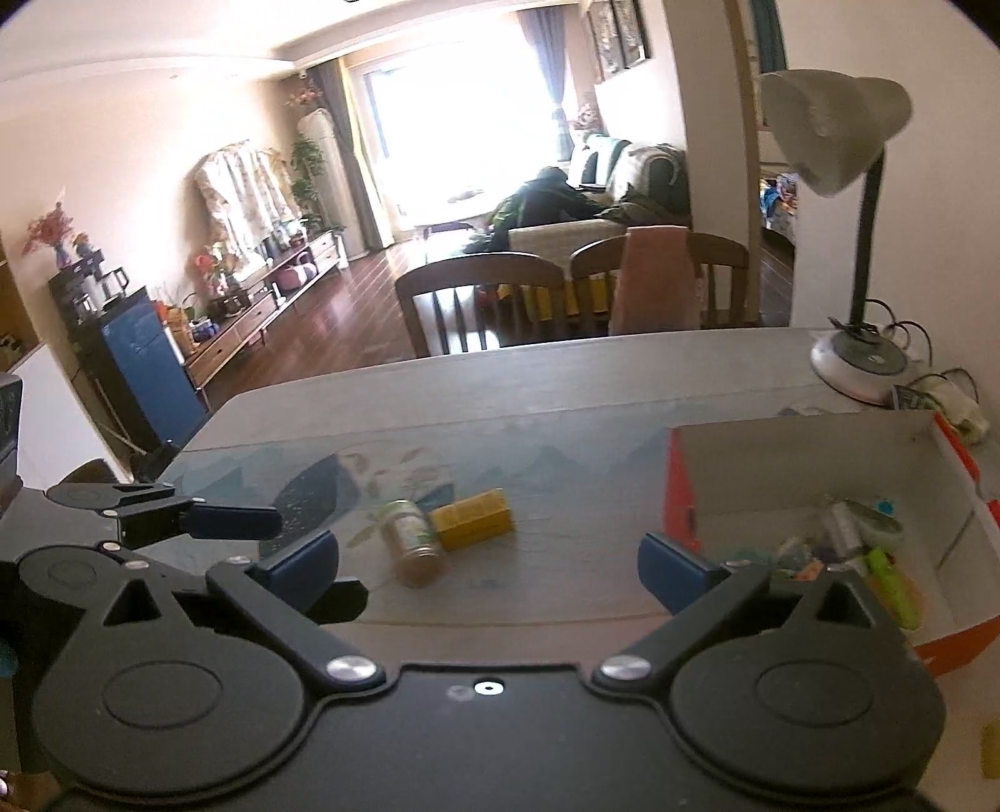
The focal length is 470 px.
Lengthwise, the yellow carton at pixel (480, 517) comes in at around 67 mm.
The width of the yellow carton at pixel (480, 517) is 41 mm.
Checking the cloth at pixel (657, 277) against the yellow carton at pixel (480, 517), the one with less depth is the yellow carton.
The cloth at pixel (657, 277) lies at a distance from the yellow carton at pixel (480, 517) of about 842 mm.
